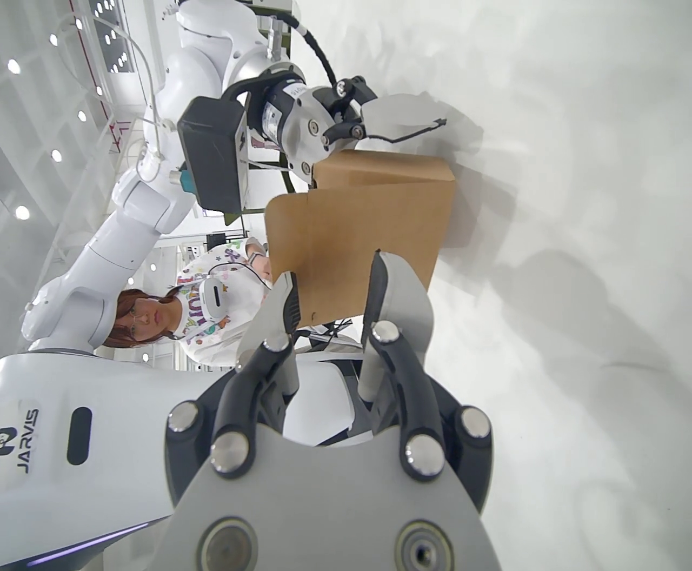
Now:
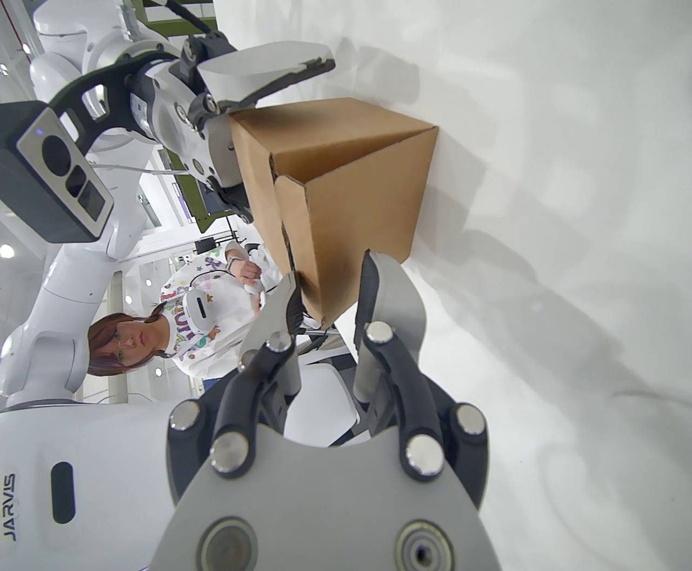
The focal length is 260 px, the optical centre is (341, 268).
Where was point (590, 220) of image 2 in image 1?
[586, 246]
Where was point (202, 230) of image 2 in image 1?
[226, 224]
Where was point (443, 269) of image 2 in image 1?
[475, 276]
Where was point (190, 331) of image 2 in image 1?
[202, 317]
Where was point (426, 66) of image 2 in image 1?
[489, 131]
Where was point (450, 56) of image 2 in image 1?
[508, 129]
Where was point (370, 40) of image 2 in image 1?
[448, 103]
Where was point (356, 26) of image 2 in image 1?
[438, 90]
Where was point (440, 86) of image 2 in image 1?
[497, 146]
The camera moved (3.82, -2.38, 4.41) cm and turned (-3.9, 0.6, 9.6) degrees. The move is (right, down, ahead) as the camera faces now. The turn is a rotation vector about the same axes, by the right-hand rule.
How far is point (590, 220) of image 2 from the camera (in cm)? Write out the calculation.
In image 1: (586, 246)
Lens distortion: too large to triangulate
Depth ≈ 7.4 cm
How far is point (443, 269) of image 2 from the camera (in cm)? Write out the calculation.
In image 1: (475, 276)
Lens distortion: small
Without the rotation = (475, 276) rotated by (3.9, -0.6, -9.6) degrees = (470, 236)
Shift in y = 236 − 269 = -33 px
Pixels from centre = 236 − 268 = -32 px
Depth = (focal length × move down − pixels from centre × move ahead) ÷ shift = (260 × (-2.38) − (-32) × 4.41) ÷ (-33) = (-618.8 − (-141.12)) ÷ (-33) = -477.68 ÷ (-33) = 14.5 cm
